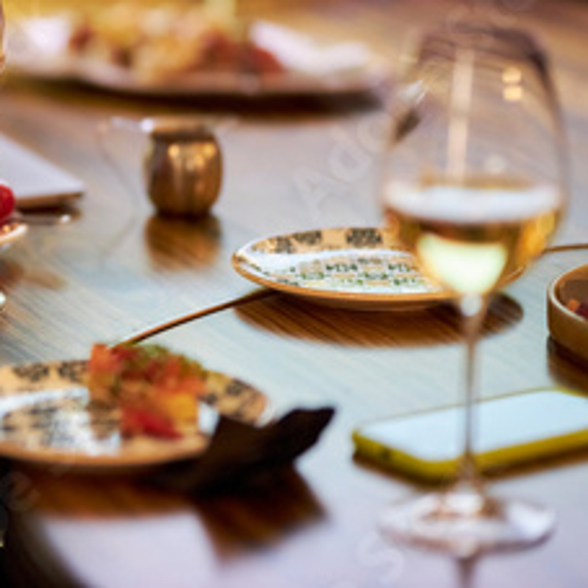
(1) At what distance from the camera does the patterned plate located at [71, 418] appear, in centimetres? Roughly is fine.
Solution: 120 centimetres
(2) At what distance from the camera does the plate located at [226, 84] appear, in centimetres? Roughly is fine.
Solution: 189 centimetres
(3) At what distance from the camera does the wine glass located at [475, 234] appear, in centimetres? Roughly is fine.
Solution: 107 centimetres
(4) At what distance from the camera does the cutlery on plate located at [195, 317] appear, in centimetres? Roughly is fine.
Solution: 136 centimetres
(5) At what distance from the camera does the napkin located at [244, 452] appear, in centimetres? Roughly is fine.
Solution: 114 centimetres
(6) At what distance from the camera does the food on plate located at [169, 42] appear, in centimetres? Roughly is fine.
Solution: 196 centimetres
